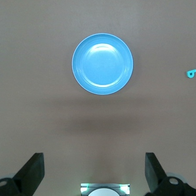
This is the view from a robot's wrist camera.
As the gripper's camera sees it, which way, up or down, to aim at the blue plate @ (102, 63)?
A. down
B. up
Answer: B
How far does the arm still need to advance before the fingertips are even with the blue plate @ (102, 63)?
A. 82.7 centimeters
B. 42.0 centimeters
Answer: B
